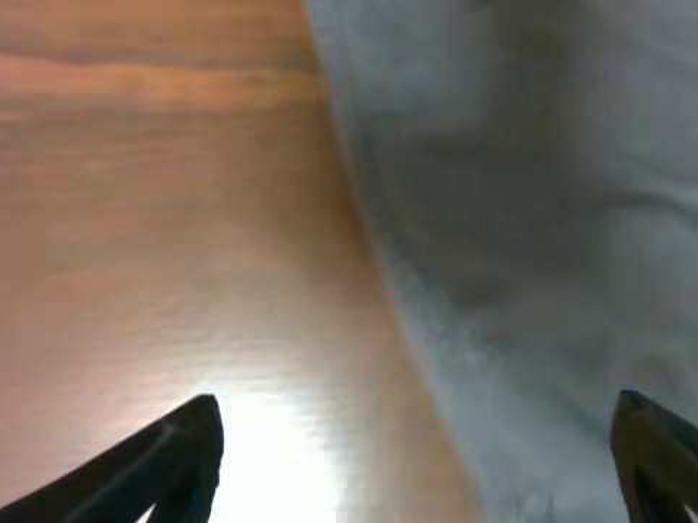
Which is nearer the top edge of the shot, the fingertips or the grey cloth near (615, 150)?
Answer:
the grey cloth near (615, 150)
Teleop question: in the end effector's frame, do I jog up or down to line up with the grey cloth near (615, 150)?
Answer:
up
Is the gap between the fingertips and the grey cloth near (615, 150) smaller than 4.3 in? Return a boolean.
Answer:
false
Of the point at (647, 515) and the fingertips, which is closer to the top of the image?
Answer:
the fingertips
